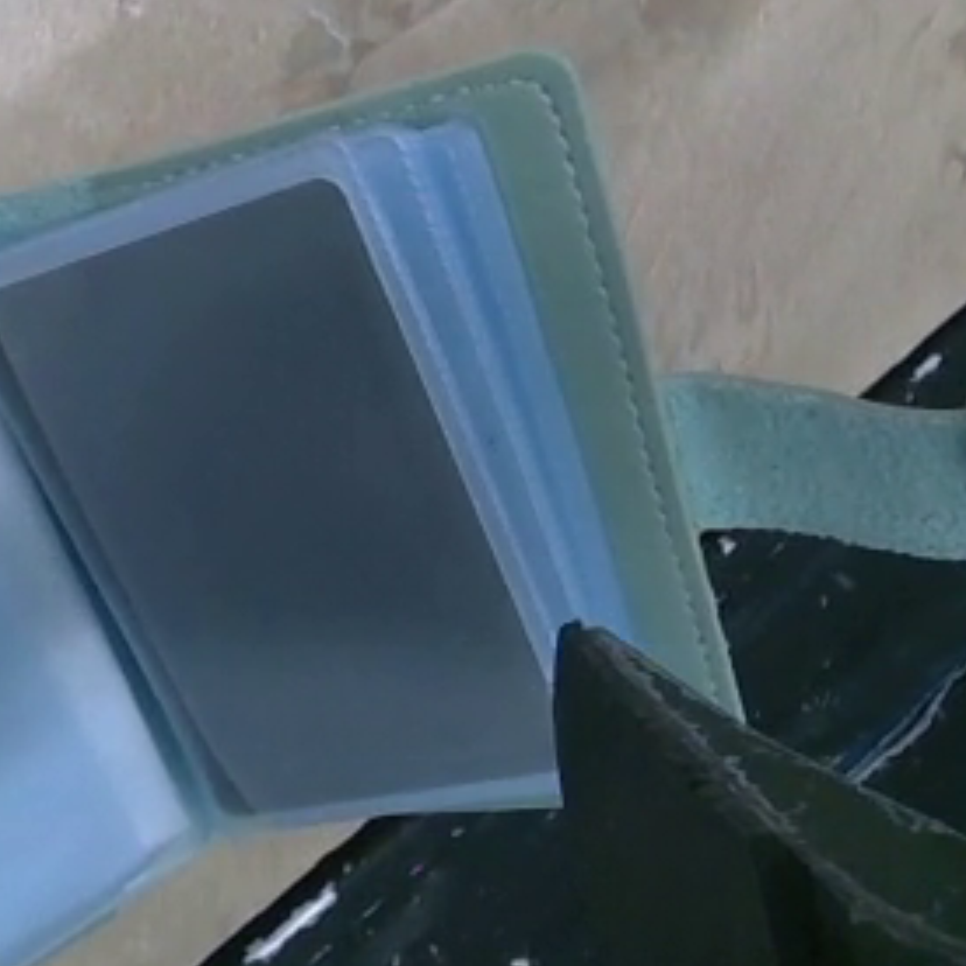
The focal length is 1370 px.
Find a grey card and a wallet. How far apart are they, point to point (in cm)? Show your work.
Grey card: at (208, 383), depth ≈ 16.4 cm
Wallet: at (239, 453), depth ≈ 16.7 cm
Gap in the image plane ≈ 0.9 cm
Depth gap = 16.7 − 16.4 = 0.3 cm
Total distance = √(gap in the image plane² + depth gap²) = √(0.9² + 0.3²) = 0.9 cm
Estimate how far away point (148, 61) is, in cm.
18.4
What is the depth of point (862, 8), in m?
0.240
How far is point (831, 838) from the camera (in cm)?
8.7
